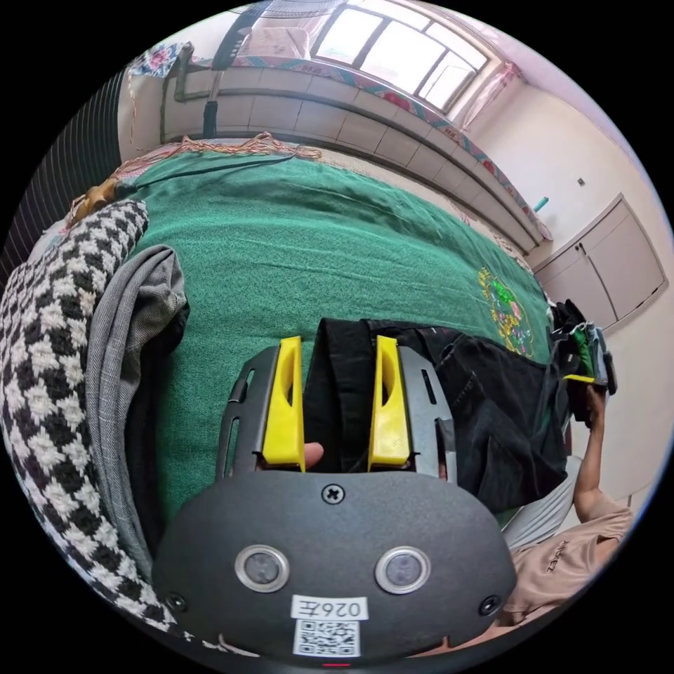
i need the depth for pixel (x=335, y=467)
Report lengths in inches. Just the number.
7.2

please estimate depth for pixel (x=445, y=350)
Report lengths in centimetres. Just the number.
26.4

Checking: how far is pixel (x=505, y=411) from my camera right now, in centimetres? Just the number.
28.2

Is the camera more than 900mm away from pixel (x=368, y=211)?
No

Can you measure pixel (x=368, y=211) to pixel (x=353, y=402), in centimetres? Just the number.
42.3

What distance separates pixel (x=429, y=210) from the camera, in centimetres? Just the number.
51.4

